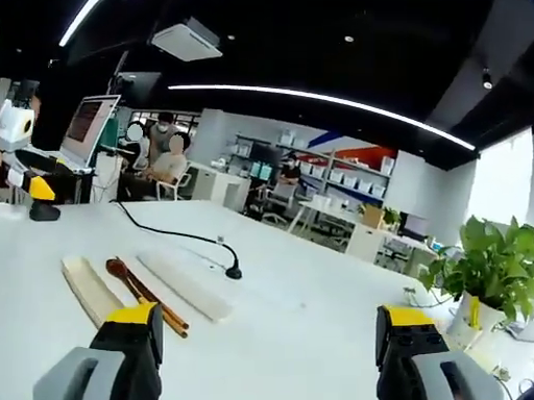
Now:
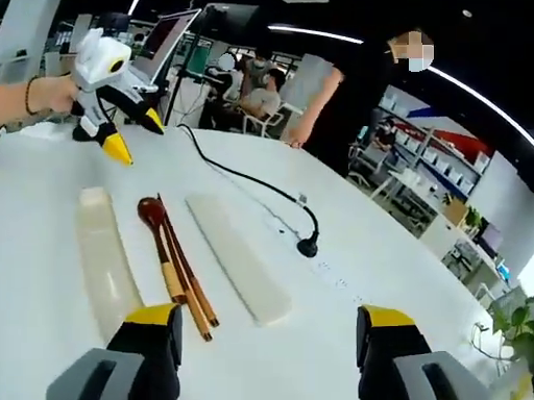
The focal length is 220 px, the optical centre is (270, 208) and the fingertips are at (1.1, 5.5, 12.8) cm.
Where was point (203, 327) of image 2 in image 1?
[178, 329]
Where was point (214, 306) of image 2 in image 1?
[181, 317]
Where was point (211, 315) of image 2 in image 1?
[181, 321]
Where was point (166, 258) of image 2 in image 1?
[139, 295]
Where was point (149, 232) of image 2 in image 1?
[120, 281]
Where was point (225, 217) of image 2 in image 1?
[168, 263]
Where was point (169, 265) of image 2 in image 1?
[142, 298]
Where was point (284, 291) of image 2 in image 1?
[226, 302]
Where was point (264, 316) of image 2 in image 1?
[216, 318]
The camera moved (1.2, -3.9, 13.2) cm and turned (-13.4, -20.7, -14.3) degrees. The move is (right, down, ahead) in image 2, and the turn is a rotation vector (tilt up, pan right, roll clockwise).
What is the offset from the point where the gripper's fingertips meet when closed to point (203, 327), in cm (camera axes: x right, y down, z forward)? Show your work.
Match in image 1: (178, 329)
Lens distortion: noticeable, but triangulation still works here
Corrected for the turn = (178, 329) rotated by (13.4, 20.7, 14.3) degrees = (249, 249)
Shift in y = 249 - 327 = -78 px
Pixels from centre = 249 - 208 = 41 px
Depth = (focal length · move down - pixels from centre · move ahead) / shift = (220 · (-3.9) - 41 · 13.2) / (-78) = (-858 - 541.2) / (-78) = -1399.2 / (-78) = 17.9 cm
Right of the camera ≈ -6.3 cm
Down from the camera ≈ 11.3 cm
Offset = (right, down, depth) - fingertips = (-6.3, 11.3, 17.9) - (1.1, 5.5, 12.8) = (-7.4, 5.8, 5.1) cm
Would closing now pinch that exact spot? no
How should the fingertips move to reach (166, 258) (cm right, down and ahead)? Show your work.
Match in image 1: (139, 295)
Lens distortion: too large to triangulate
Depth ≈ 22.9 cm
Right of the camera ≈ -12.0 cm
Down from the camera ≈ 5.8 cm
Offset = (right, down, depth) - fingertips = (-12.0, 5.8, 22.9) - (1.1, 5.5, 12.8) = (-13.1, 0.3, 10.1) cm
Would closing now pinch that exact spot? no
